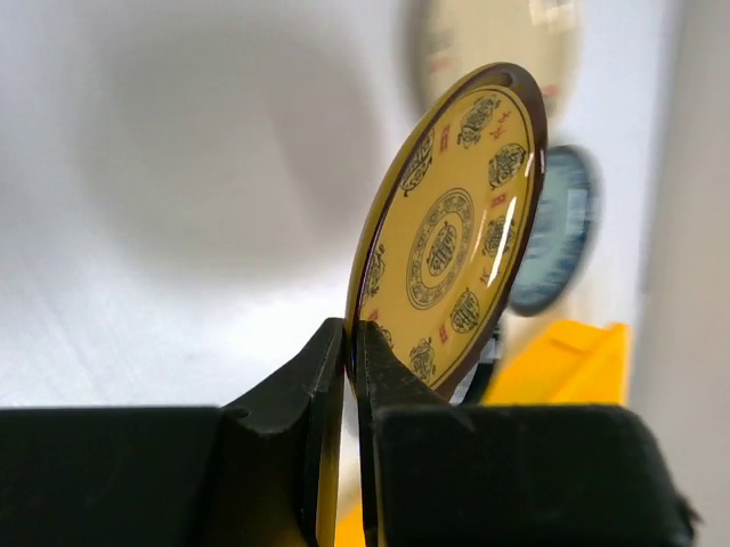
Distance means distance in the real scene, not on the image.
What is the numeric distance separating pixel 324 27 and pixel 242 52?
48mm

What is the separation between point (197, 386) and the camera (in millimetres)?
241

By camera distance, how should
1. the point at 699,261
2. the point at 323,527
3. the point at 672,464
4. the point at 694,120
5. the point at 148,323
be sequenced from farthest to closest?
the point at 672,464
the point at 699,261
the point at 694,120
the point at 148,323
the point at 323,527

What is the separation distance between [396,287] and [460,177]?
5.2 cm

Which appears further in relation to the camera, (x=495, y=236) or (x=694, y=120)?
(x=694, y=120)

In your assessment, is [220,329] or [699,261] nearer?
[220,329]

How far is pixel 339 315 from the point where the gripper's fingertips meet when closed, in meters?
0.140

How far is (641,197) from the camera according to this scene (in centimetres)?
52.5

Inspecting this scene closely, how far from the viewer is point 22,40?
0.526 feet

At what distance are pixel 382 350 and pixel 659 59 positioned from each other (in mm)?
523

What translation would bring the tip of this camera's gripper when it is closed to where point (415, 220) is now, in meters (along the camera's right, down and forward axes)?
(0.023, -0.038, 0.014)

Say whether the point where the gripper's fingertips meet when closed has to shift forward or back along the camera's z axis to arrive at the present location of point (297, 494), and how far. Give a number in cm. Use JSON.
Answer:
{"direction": "back", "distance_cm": 9.1}

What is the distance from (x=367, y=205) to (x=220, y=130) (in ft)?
0.325

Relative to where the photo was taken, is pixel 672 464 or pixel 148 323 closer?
pixel 148 323

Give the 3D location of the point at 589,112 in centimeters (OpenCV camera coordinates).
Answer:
(20.1, -15.3, 40.2)

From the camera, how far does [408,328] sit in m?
0.187

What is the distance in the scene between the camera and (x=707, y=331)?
1.925 feet

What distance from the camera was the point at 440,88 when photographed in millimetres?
285

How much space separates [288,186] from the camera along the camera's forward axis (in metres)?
0.241

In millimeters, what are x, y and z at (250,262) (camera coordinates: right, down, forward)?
(-63, -9, 240)

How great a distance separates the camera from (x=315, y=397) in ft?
0.270

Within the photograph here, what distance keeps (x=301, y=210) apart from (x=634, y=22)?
1.255ft

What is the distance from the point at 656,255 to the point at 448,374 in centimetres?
52.2

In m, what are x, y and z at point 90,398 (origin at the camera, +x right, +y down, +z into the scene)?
(-0.131, 0.056, 0.209)

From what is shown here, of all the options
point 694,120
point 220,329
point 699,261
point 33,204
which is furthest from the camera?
point 699,261

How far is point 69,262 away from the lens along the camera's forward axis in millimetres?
188

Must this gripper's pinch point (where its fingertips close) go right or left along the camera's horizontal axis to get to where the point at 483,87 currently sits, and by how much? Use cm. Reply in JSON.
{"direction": "right", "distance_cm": 4.7}
